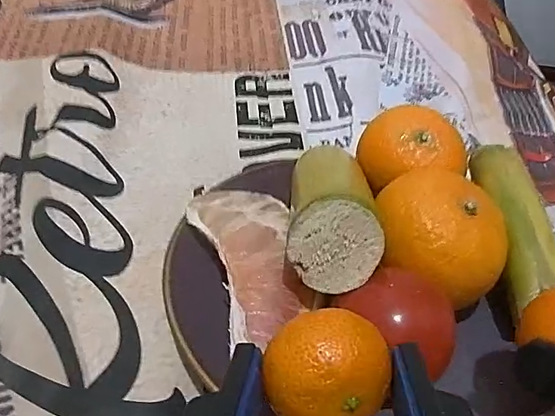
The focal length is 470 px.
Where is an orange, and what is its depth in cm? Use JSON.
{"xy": [444, 230], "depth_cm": 18.4}
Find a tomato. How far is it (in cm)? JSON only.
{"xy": [398, 301], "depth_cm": 15.5}
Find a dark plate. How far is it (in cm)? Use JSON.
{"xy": [192, 278], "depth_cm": 17.9}
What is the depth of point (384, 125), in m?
0.243
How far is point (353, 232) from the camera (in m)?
0.157
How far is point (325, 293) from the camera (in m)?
0.162
